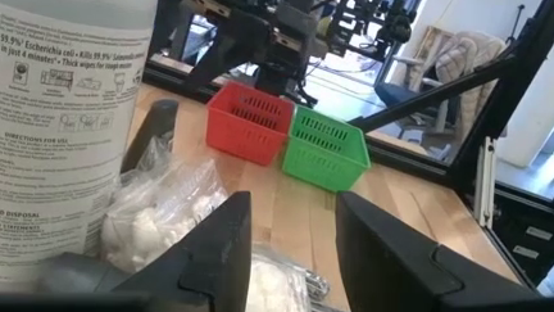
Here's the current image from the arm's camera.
<question>Is the point at 241,231 or is the point at 121,270 the farther one from the camera?</question>
<answer>The point at 121,270 lies farther out.</answer>
<question>Using depth, how far is the point at 307,34 from the point at 531,233?</question>
<answer>It's about 653 millimetres.</answer>
<question>Is the point at 455,39 farther from the camera than the point at 531,233?</question>
<answer>yes</answer>
<question>Give me the range from the camera to the point at 484,122.</question>
<answer>Depth: 689 millimetres.</answer>
<question>Quick one: depth of the point at 243,37?</question>
<answer>Around 331 millimetres.</answer>
<question>Is it more than 100 millimetres from the camera to the point at 307,34?</question>
<answer>yes</answer>
<question>distance from the point at 455,39 to the point at 241,231?</question>
<answer>It comes to 3298 millimetres.</answer>
